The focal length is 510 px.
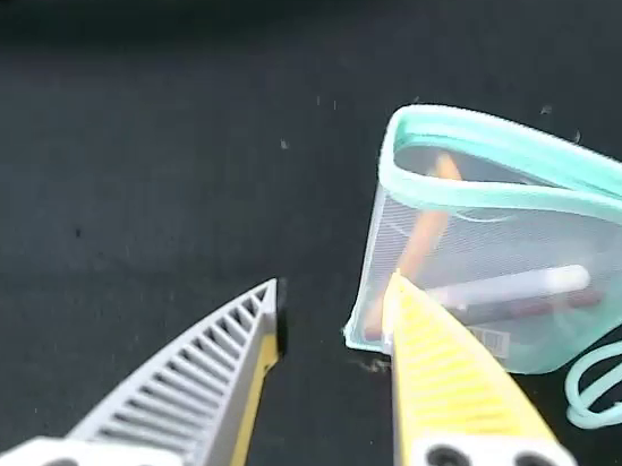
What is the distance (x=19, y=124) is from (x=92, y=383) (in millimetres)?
236

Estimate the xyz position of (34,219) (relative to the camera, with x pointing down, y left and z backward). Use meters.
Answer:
(-0.010, 0.214, -0.400)

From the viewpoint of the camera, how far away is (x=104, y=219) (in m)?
0.399

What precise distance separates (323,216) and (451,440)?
0.321 metres

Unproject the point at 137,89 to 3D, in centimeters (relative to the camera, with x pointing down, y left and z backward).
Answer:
(-12.6, 15.3, -45.0)

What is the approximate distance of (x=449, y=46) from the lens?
464 mm

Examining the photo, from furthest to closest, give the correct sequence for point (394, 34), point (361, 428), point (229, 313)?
point (394, 34) → point (361, 428) → point (229, 313)

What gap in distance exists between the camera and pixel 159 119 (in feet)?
1.433

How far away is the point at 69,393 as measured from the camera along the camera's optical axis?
34.8 cm

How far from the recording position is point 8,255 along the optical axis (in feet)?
1.277

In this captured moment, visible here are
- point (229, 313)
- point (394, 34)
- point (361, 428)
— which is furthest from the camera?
point (394, 34)

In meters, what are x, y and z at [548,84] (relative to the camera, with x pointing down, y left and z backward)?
(-0.129, -0.207, -0.445)

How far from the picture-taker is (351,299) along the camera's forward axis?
37.1 centimetres

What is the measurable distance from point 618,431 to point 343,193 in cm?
24.2

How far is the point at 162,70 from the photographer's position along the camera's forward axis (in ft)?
1.505

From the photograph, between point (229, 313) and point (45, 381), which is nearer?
point (229, 313)

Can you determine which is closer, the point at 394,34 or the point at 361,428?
the point at 361,428

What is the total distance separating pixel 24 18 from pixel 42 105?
4.51 inches

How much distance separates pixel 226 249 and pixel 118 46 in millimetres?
233

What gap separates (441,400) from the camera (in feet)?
0.315

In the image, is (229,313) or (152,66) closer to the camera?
(229,313)

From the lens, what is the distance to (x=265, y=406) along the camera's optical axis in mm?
343

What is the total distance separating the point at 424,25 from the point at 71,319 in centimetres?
39.0
